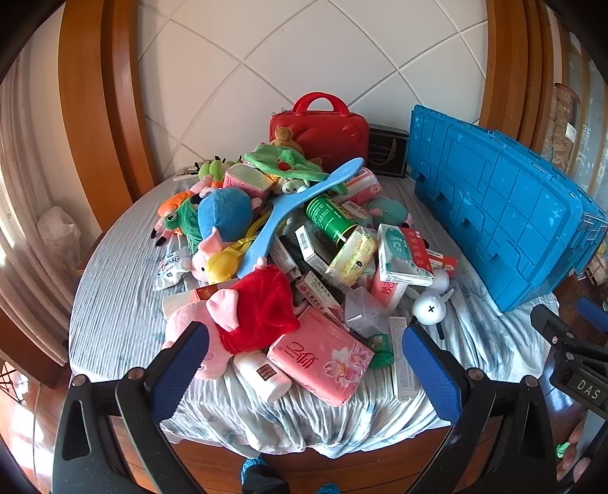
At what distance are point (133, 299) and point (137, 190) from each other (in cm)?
57.1

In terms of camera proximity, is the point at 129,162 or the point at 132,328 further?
the point at 129,162

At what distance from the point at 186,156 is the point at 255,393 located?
0.820 meters

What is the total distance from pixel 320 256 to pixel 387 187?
1.537 feet

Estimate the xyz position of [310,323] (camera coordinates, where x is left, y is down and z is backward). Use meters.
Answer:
(-0.009, 0.084, -0.279)

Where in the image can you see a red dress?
[243,315]

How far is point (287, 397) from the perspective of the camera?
264 millimetres

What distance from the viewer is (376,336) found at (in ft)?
0.963

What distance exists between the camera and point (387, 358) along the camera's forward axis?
0.269m

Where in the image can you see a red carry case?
(323,129)

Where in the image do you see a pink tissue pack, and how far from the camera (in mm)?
[323, 357], 256 mm

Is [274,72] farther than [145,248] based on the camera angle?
Yes

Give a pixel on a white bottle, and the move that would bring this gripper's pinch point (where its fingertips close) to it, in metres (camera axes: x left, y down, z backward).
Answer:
[262,374], offset (0.049, 0.113, -0.127)

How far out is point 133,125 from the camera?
0.561 metres

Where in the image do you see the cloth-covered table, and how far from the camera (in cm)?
[114,304], 36.9 cm

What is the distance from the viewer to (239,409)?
0.851ft

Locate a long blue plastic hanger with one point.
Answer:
(289,205)

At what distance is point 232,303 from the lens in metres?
0.251

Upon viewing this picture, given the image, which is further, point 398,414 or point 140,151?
point 140,151

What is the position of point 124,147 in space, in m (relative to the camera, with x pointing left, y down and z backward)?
(0.654, -0.392, -0.600)

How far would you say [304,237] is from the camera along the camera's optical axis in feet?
1.124

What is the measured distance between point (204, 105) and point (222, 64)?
16.8cm

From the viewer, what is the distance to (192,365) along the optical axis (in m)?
0.089
